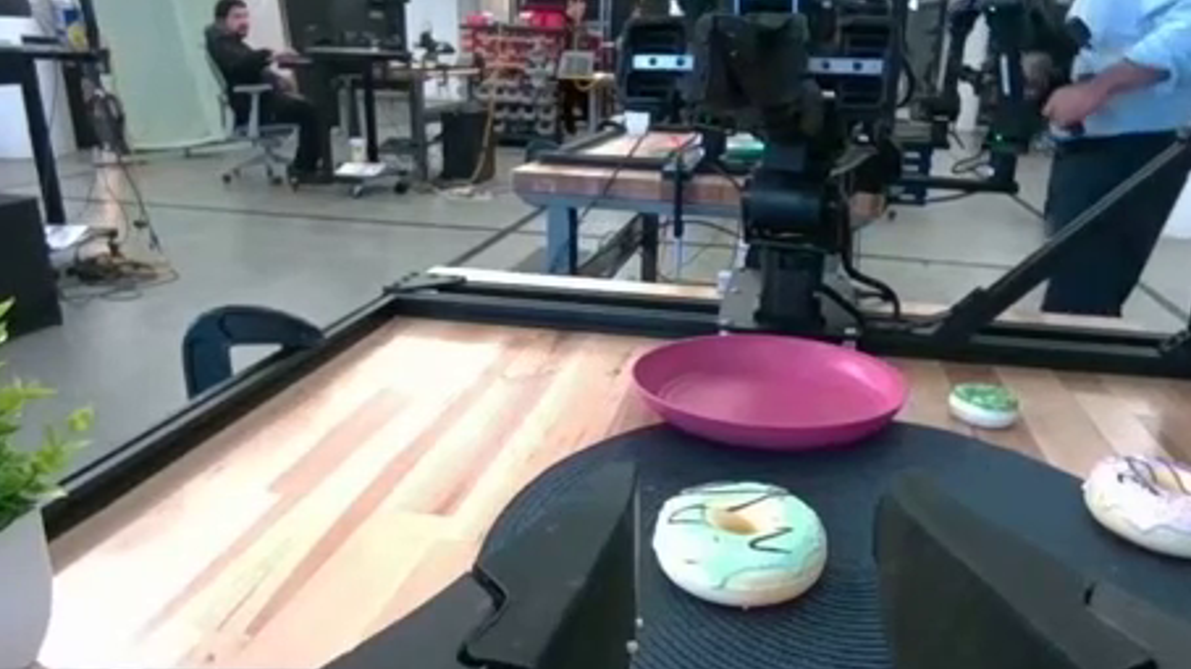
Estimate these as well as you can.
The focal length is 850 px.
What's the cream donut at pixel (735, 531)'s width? Approx. 8.4cm.
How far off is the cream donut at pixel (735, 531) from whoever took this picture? Approx. 42.1cm.
